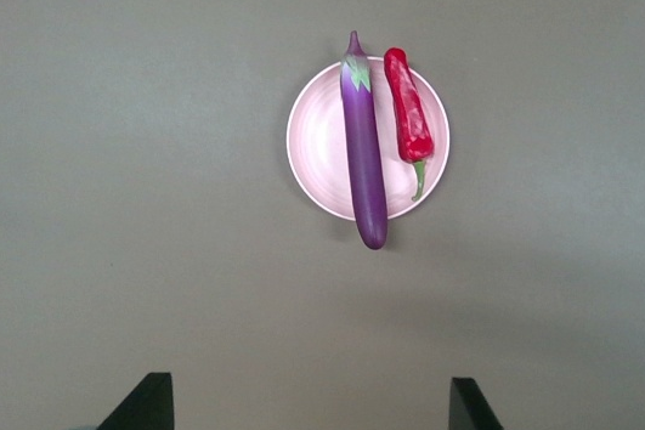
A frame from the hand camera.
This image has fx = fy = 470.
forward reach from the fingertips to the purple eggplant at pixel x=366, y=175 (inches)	15
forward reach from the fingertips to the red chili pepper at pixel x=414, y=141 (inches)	16
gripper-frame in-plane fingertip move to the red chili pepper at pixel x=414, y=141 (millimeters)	right by 96, then up by 127
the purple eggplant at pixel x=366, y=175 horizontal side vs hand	right
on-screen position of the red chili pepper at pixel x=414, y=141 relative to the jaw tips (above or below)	above
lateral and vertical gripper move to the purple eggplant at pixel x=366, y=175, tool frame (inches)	right by 1, then up by 3
